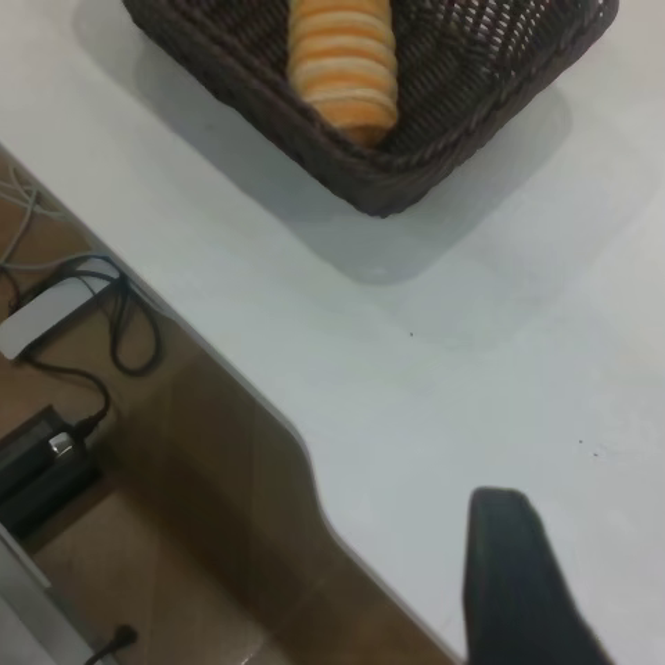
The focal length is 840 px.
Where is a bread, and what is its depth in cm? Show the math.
Pixel: (342, 56)
Edges: (288, 73), (395, 73)
Apparent span = 395 − 288 = 107 px
Actual span ≈ 6.2 cm
Depth = focal length × actual span ÷ apparent span = 840 × 6.2 ÷ 107 = 48.7 cm
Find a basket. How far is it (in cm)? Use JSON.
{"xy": [475, 58], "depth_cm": 54.0}
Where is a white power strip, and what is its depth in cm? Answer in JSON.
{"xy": [60, 301], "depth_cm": 150.9}
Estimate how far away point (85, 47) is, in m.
0.559
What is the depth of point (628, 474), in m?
0.435
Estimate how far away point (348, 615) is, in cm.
126.9
